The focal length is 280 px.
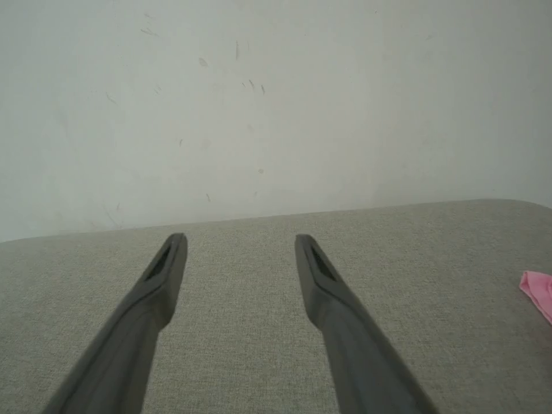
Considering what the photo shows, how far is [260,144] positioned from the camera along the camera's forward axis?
54.1 cm

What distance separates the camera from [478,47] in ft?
1.481

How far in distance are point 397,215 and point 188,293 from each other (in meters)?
0.303

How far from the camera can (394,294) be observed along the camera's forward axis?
280 mm

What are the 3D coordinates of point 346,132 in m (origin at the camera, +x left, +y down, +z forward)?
(-0.124, -0.133, 0.523)

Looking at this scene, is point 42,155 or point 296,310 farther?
point 42,155

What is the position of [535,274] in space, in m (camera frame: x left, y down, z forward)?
(-0.231, 0.060, 0.271)

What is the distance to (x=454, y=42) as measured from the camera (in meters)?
0.450

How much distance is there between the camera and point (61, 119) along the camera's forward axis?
53.3cm

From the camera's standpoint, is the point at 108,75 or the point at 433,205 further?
the point at 108,75

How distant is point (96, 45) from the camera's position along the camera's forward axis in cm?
46.5

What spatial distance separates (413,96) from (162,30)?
43.2cm

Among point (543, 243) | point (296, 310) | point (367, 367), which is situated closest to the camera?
point (367, 367)

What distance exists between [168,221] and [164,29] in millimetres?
386

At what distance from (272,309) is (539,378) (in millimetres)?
197

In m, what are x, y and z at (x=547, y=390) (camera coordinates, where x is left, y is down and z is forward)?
(-0.179, 0.121, 0.196)

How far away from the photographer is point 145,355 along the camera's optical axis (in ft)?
0.215

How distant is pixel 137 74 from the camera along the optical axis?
0.488 meters

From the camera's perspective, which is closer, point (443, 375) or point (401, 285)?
point (443, 375)

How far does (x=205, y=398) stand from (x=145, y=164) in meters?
0.490

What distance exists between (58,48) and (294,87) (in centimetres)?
44.1

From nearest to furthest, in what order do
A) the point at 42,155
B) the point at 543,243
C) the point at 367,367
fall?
the point at 367,367, the point at 543,243, the point at 42,155

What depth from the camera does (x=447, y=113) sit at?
0.501 m
